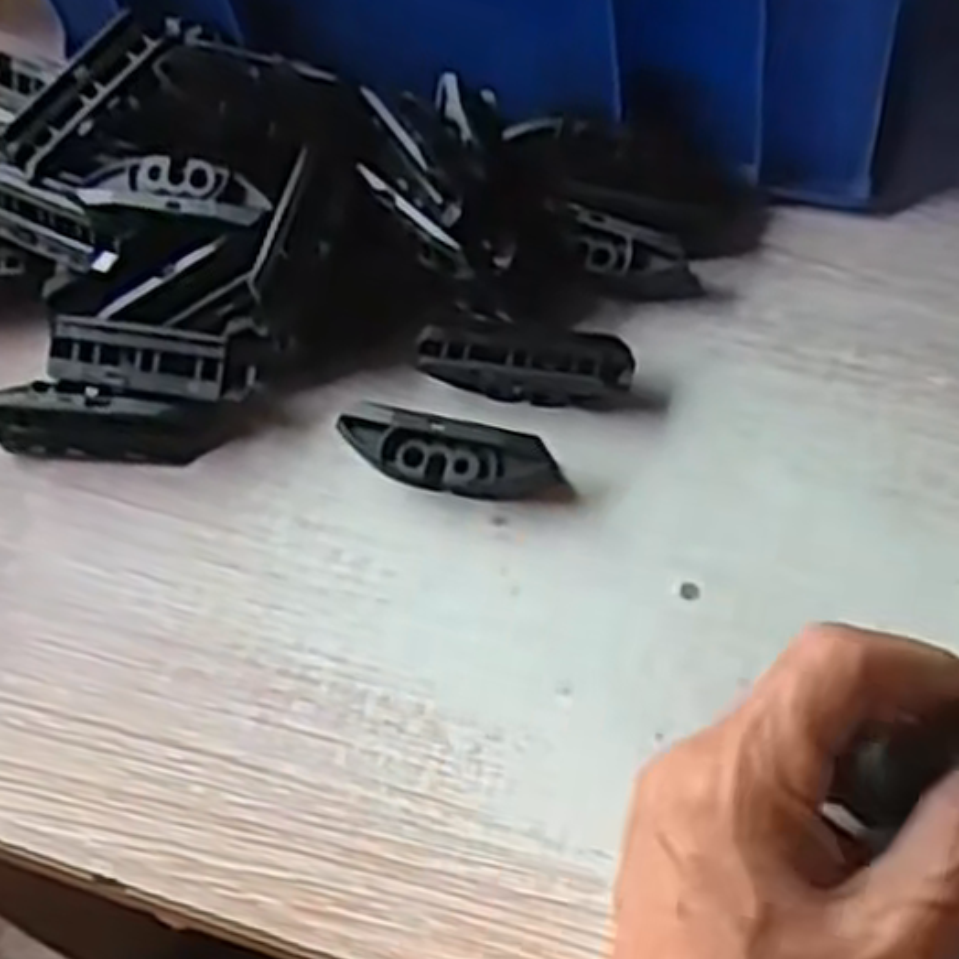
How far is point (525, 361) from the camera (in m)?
0.434
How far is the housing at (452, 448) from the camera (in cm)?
42.5
